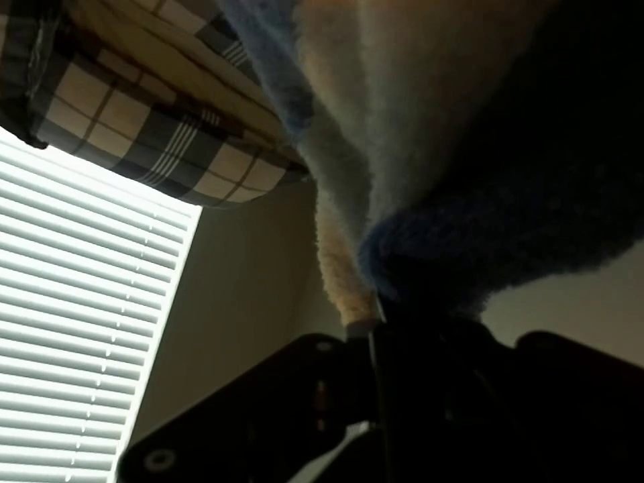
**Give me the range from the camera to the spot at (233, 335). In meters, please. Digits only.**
1.62

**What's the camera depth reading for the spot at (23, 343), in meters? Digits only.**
1.22

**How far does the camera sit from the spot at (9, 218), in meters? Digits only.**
1.21

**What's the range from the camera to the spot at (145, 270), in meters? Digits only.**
1.41

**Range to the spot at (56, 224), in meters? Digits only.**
1.27

